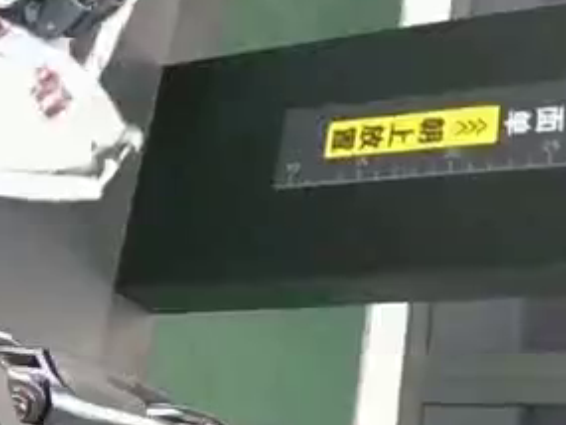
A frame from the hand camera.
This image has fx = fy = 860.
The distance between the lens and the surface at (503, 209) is 40.0 cm.
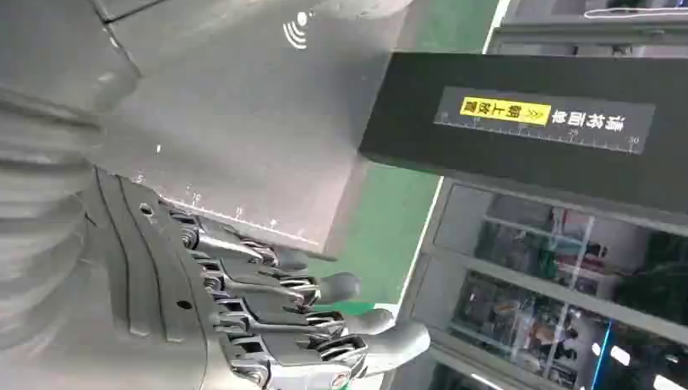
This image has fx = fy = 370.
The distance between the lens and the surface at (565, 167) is 36.1 cm.
